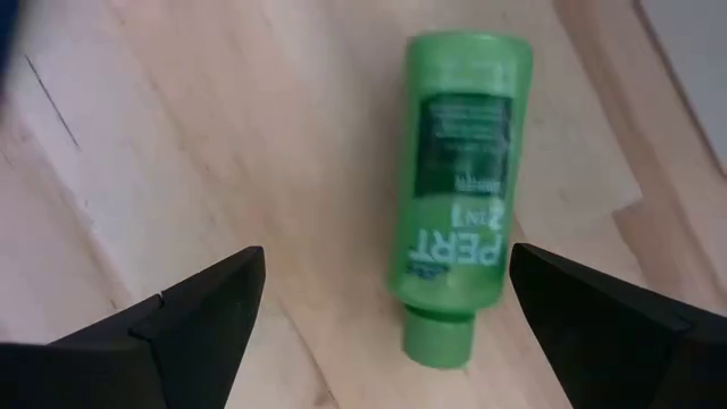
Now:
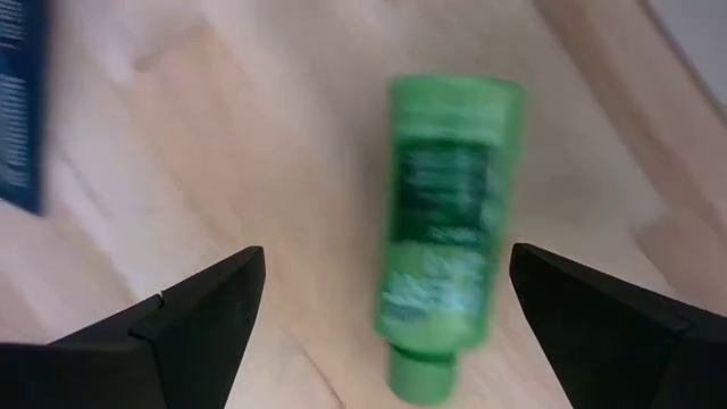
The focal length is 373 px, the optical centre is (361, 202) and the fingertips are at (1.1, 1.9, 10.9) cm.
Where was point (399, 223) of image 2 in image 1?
[418, 179]
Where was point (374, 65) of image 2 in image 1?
[392, 25]
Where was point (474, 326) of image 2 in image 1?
[495, 283]
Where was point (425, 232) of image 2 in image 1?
[450, 184]
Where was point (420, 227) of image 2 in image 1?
[446, 179]
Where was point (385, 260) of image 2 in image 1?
[405, 217]
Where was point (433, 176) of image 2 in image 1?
[458, 128]
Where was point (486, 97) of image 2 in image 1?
[504, 51]
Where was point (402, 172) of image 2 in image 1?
[425, 127]
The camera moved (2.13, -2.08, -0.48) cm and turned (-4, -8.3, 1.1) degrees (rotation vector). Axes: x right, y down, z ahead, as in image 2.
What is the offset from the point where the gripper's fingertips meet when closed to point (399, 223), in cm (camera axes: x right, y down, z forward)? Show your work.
Match in image 1: (418, 179)
Lens distortion: small
Without the rotation = (418, 179) rotated by (4, 8.3, -1.1) degrees = (475, 150)
Parallax in x = 475 - 399 = 76 px
Pixels from centre = 475 - 361 = 114 px
Depth = (focal length * move right - pixels from centre * move ahead) / parallax = (373 * 2.13 - 114 * (-0.48)) / 76 = (794.49 - (-54.72)) / 76 = 849.21 / 76 = 11.2 cm
Right of the camera = (x - centre x) * depth / focal length = (399 - 361) * 11.2 / 373 = 1.1 cm
Down from the camera = (y - centre y) * depth / focal length = (223 - 202) * 11.2 / 373 = 0.6 cm
Offset = (right, down, depth) - fingertips = (1.1, 0.6, 11.2) - (1.1, 1.9, 10.9) = (0.0, -1.3, 0.3) cm
Between the fingers? maybe
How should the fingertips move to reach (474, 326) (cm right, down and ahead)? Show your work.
Match in image 1: (495, 283)
Lens distortion: small
Without the rotation = (495, 283) rotated by (4, 8.3, -1.1) degrees = (559, 257)
Parallax in x = 559 - 474 = 85 px
Pixels from centre = 559 - 361 = 198 px
Depth = (focal length * move right - pixels from centre * move ahead) / parallax = (373 * 2.13 - 198 * (-0.48)) / 85 = (794.49 - (-95.04)) / 85 = 889.53 / 85 = 10.5 cm
Right of the camera = (x - centre x) * depth / focal length = (474 - 361) * 10.5 / 373 = 3.2 cm
Down from the camera = (y - centre y) * depth / focal length = (326 - 202) * 10.5 / 373 = 3.5 cm
Offset = (right, down, depth) - fingertips = (3.2, 3.5, 10.5) - (1.1, 1.9, 10.9) = (2.1, 1.6, -0.4) cm
Between the fingers? maybe
